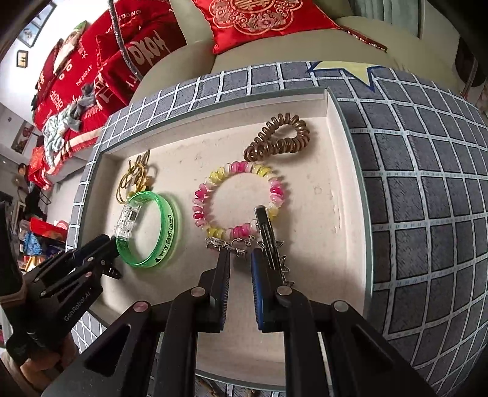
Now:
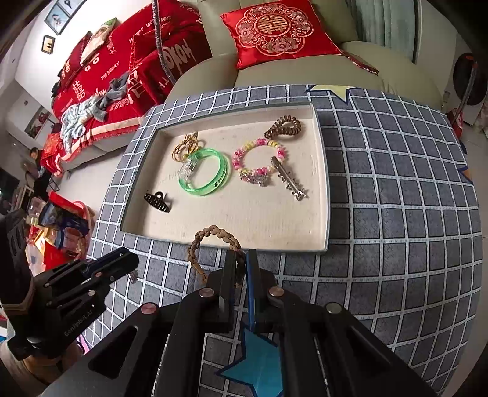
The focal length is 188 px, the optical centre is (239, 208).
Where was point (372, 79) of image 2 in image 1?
[384, 57]
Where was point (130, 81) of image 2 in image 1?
[96, 86]
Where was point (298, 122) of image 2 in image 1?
[304, 124]
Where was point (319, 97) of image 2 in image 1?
[330, 79]
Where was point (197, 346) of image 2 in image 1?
on the gripper
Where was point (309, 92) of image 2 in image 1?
[312, 72]
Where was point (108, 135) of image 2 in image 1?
[86, 145]
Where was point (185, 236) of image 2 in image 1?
hidden
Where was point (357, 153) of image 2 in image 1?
[404, 182]
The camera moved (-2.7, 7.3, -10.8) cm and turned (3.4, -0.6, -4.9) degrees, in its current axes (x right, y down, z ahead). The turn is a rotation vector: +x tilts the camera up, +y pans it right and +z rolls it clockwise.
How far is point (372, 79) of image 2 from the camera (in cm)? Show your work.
Same point in image 1: (384, 57)
Lens distortion: too large to triangulate
Depth: about 34.7 cm
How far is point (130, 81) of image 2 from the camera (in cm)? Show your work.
Same point in image 1: (96, 86)
Lens distortion: too large to triangulate
Depth: about 62.0 cm
